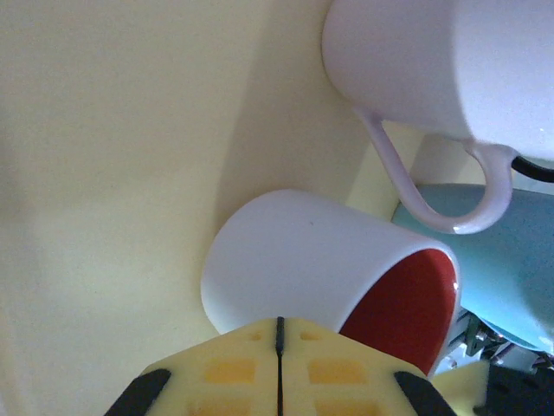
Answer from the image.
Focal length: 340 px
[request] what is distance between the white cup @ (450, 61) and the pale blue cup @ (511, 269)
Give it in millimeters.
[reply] approx 120mm
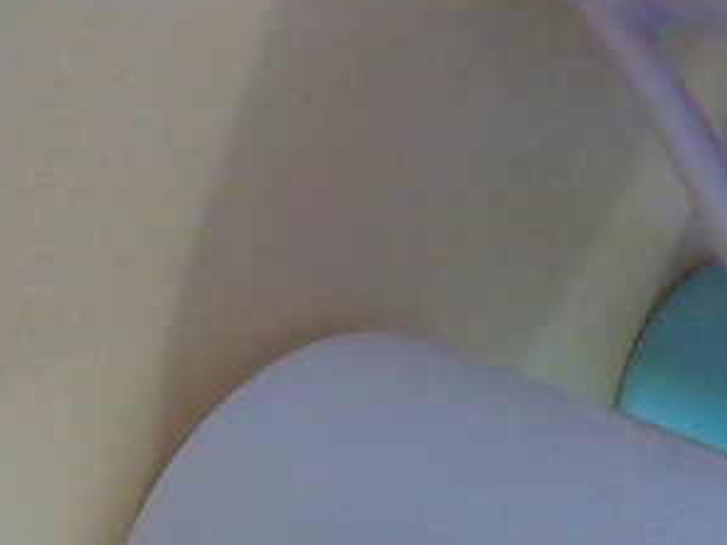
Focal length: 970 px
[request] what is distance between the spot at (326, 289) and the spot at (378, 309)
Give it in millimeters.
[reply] approx 13mm
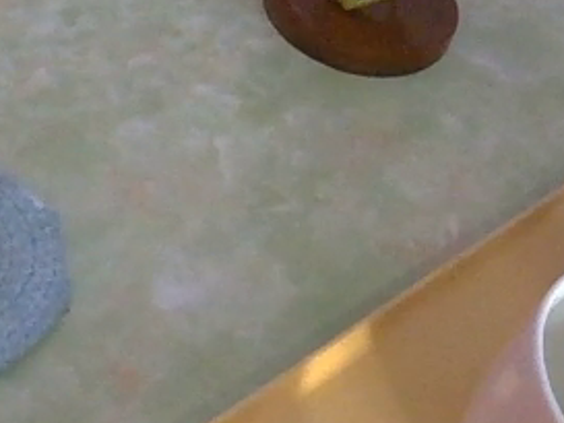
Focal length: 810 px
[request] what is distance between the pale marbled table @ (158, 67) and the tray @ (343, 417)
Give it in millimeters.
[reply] approx 198mm
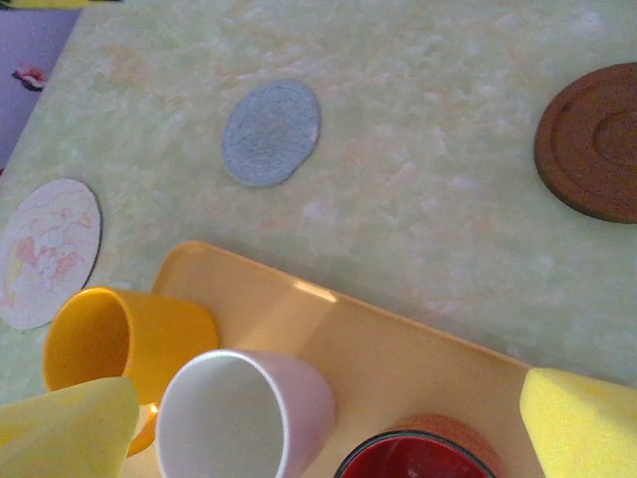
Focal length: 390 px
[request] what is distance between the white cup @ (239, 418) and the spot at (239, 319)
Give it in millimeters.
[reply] approx 86mm
